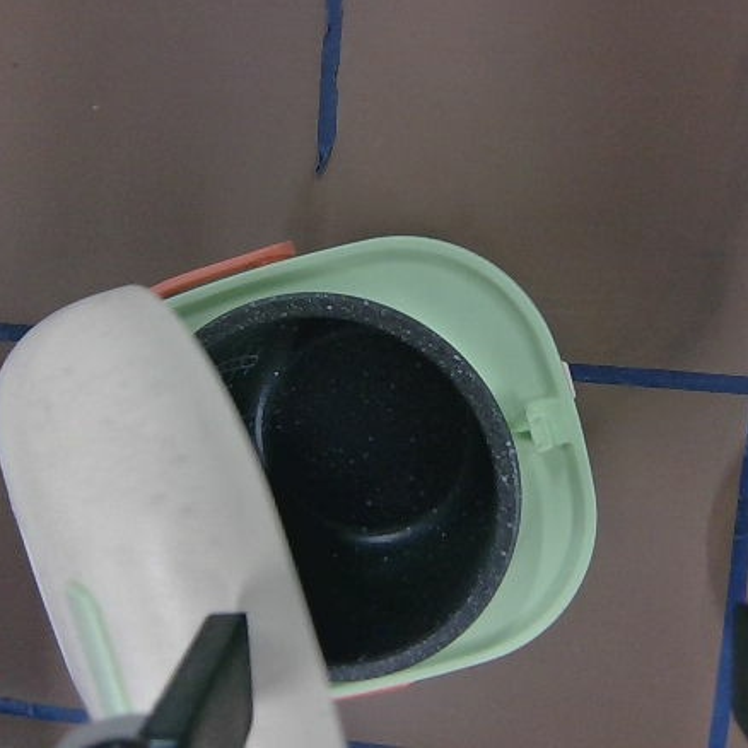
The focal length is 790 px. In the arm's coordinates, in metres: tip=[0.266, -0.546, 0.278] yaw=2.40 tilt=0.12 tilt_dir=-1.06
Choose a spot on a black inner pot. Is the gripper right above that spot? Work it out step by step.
Black inner pot: pixel (371, 475)
Going straight down, the gripper lands at: (501, 491)
Error right in the picture ≈ -0.067 m
Error up in the picture ≈ -0.020 m (as if seen from straight overhead; perspective puts the point's pixel above the landing spot)
Picture right, in the arm's axes = (cos(yaw), sin(yaw)) = (cos(2.40), sin(2.40)) = (-0.737, 0.675)
Picture up, in the arm's axes = (-sin(yaw), cos(yaw)) = (-0.675, -0.737)
Move = error right × picture right + error up × picture up = -0.067 × (-0.737, 0.675) + (-0.020) × (-0.675, -0.737) = (0.063, -0.030) m
Target = tip + move = (0.266, -0.546) + (0.063, -0.030) = (0.329, -0.576) m
Length of the move = √(0.063² + (-0.030)²) = 0.070 m
Lined up (within 0.02 m)? 0.070 ≥ 0.02, so no
